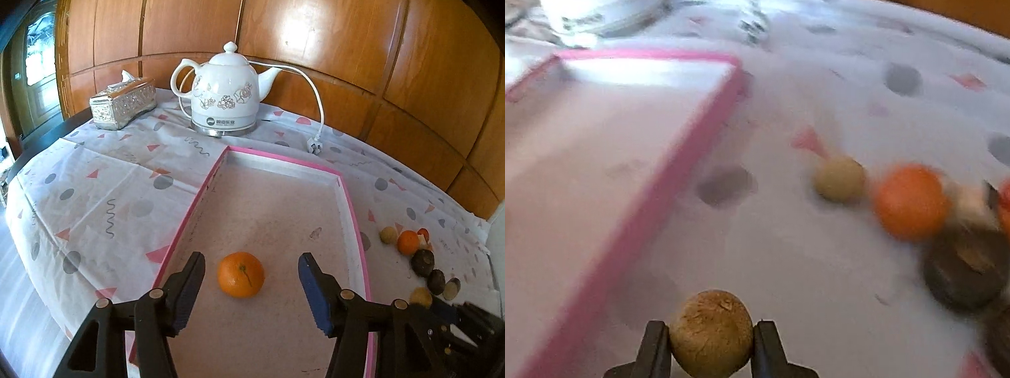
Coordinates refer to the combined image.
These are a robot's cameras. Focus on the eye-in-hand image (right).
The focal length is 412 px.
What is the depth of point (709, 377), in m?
0.11
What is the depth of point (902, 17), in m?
0.38
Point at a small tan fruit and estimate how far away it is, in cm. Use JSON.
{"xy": [710, 334], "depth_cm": 10.8}
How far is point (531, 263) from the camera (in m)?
0.21
